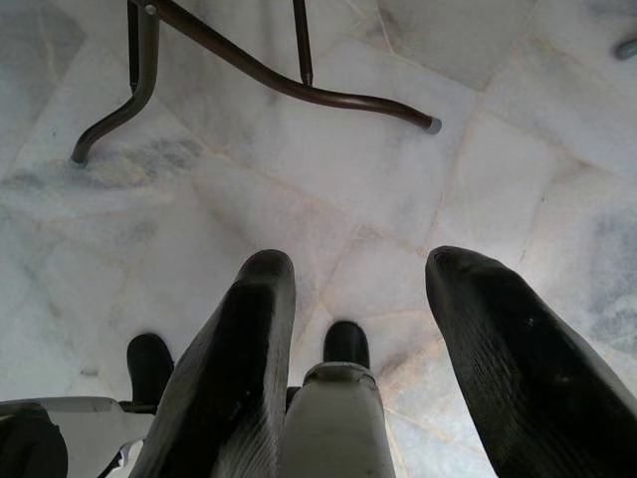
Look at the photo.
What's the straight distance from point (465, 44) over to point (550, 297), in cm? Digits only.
45.4

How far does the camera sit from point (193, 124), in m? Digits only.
0.730

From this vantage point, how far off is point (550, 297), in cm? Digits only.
63.2

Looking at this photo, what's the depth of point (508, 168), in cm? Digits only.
66.8

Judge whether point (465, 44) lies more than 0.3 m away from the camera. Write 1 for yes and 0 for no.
1

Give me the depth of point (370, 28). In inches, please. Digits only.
28.6

